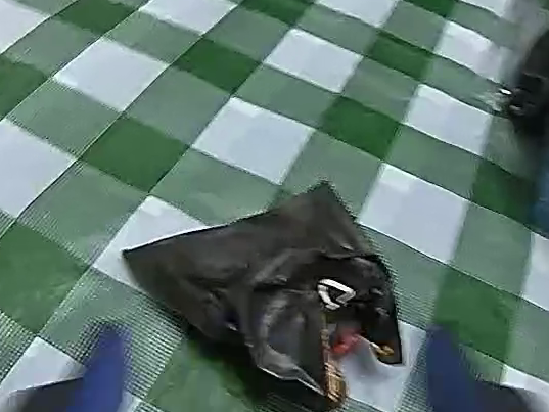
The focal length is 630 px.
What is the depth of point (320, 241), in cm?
16.7
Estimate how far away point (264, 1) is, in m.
0.279
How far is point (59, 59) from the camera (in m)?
0.227
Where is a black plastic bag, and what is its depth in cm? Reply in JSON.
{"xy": [292, 283], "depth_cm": 15.3}
